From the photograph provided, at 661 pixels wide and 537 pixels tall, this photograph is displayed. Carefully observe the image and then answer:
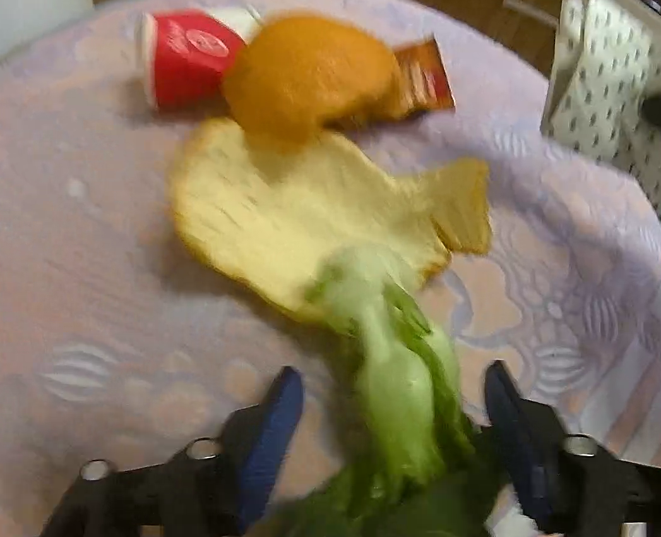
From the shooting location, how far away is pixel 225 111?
185 millimetres

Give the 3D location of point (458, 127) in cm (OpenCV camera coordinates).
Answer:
(7.3, -8.4, 20.9)

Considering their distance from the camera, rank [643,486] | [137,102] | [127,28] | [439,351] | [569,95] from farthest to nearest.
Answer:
[127,28]
[137,102]
[569,95]
[439,351]
[643,486]

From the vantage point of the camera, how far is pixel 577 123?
13.5cm

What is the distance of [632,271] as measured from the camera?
0.591ft

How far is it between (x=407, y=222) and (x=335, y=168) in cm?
3.4

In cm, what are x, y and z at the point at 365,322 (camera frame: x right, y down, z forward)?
(1.0, 1.5, 11.0)

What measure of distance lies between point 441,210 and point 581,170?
0.506 ft

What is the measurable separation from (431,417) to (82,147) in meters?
0.196

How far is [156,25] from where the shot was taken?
14.2cm

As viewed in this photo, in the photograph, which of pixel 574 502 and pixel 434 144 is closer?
pixel 574 502

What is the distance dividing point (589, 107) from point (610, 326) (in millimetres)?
110

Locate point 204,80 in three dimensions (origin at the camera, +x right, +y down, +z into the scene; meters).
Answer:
(-0.064, -0.089, 0.164)

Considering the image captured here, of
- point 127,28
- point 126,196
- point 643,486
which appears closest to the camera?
point 643,486

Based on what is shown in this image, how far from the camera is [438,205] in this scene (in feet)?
0.461

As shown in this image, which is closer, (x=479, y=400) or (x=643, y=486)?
(x=643, y=486)

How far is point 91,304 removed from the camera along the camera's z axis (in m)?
0.127

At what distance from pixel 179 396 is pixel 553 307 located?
161 mm

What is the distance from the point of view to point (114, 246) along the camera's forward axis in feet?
0.458

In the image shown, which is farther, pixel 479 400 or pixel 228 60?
pixel 228 60

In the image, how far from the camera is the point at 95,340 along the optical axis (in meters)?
0.121

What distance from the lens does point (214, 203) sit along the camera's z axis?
0.128 metres

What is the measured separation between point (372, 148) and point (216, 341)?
0.119 meters
